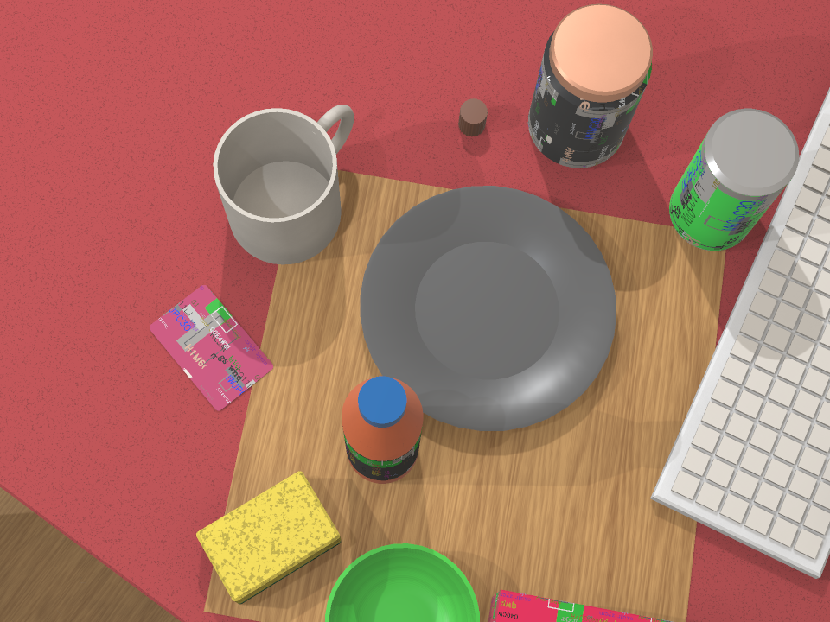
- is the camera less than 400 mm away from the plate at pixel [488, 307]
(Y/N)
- N
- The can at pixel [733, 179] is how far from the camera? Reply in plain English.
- From the viewpoint of this photo, the can at pixel [733, 179] is 867 mm away.
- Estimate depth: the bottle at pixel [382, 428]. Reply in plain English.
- Measured from the camera, the bottle at pixel [382, 428] is 792 mm away.
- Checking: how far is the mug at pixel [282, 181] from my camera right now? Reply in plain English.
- Relative to the camera, the mug at pixel [282, 181] sits at a depth of 986 mm.
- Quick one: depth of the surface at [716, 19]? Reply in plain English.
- In this image, the depth of the surface at [716, 19] is roughly 1041 mm.
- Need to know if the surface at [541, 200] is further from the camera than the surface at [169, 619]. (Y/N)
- N
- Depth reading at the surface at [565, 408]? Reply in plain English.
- The scene depth at the surface at [565, 408] is 927 mm.
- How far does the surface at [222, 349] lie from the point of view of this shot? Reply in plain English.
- The surface at [222, 349] lies at roughly 949 mm from the camera.
